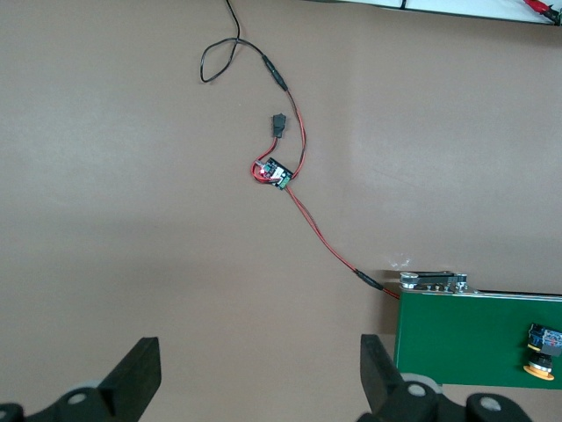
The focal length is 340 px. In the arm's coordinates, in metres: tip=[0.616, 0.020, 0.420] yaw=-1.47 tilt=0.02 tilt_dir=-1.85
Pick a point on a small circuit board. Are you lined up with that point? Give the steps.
Small circuit board: at (272, 170)
Spot straight below the gripper: (273, 227)
Offset right in the image ~ 0.002 m
Offset up in the image ~ 0.096 m
Image right, in the arm's axes = (cos(yaw), sin(yaw)) = (cos(-1.47), sin(-1.47)) = (0.101, -0.995)
Image up, in the arm's axes = (-sin(yaw), cos(yaw)) = (0.995, 0.101)
Move = offset right * image right + offset up * image up = 0.002 * (0.101, -0.995) + 0.096 * (0.995, 0.101) = (0.096, 0.008) m
Target = tip + move = (0.616, 0.020) + (0.096, 0.008) = (0.712, 0.028) m
Distance to move = sqrt(0.096**2 + 0.008**2) = 0.096 m
Lined up (within 0.02 m)? 0.096 >= 0.02, so no
